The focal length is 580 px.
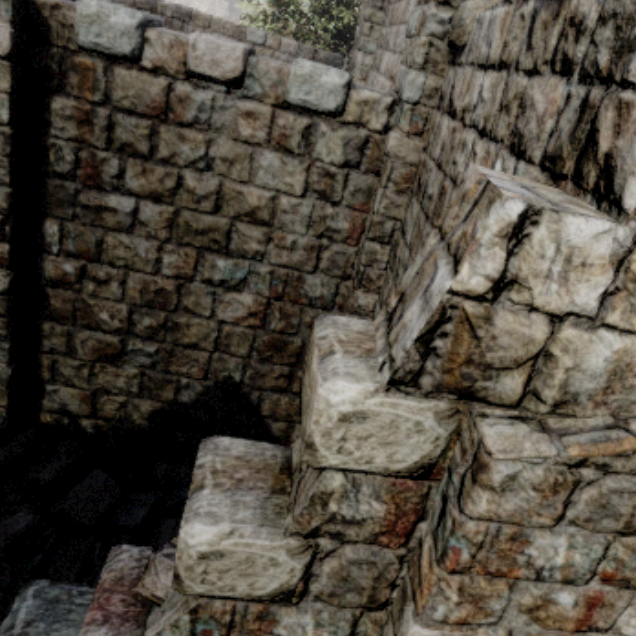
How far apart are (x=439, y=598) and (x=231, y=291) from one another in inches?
222

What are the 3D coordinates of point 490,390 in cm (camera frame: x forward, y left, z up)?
(256, -78, -32)

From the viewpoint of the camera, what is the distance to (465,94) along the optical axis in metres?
5.20

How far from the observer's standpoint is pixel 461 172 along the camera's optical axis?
4775 mm

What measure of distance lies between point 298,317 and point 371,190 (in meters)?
1.96

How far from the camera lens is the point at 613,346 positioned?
247 cm

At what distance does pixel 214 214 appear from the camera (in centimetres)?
735

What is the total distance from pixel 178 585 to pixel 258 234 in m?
5.01

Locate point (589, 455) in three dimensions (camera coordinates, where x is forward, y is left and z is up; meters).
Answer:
(2.32, -1.13, -0.57)

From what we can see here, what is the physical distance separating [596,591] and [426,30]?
18.2ft

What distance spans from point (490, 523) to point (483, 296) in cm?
99

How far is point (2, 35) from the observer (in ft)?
20.3

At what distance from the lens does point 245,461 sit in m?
3.40

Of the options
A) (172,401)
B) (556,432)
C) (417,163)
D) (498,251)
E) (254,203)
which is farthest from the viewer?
(172,401)

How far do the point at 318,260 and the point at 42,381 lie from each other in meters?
4.13

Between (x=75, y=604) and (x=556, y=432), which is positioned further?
(x=75, y=604)

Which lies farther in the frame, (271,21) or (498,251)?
(271,21)

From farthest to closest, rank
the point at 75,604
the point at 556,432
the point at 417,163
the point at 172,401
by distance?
the point at 172,401 > the point at 417,163 > the point at 75,604 > the point at 556,432

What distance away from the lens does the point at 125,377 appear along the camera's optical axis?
8350 millimetres

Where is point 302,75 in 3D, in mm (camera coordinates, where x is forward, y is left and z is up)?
(6587, 142, 2699)

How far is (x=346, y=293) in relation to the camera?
7803mm

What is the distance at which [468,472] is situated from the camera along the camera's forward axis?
248 cm

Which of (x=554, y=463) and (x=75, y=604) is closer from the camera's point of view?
(x=554, y=463)
